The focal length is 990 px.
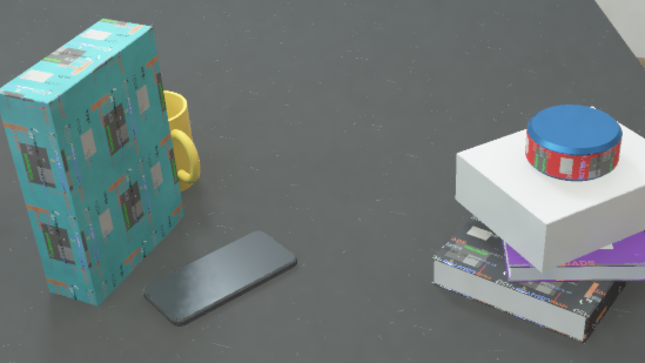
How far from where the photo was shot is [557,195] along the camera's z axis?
2.832ft

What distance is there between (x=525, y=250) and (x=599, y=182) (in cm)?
9.0

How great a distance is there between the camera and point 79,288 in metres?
0.929

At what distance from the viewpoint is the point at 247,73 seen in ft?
4.300

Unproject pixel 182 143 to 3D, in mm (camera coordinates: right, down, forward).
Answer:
(-145, -39, 1032)

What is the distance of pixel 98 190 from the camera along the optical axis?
2.939 ft

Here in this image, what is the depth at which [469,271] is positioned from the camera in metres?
0.895

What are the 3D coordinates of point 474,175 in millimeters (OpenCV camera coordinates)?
(140, -5, 914)

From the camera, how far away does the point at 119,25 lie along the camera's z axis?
0.930 metres

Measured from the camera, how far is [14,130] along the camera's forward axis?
2.781 feet

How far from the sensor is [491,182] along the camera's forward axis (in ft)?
2.918

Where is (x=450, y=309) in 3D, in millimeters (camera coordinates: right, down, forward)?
(117, 117, 900)

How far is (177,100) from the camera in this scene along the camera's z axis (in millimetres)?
1084
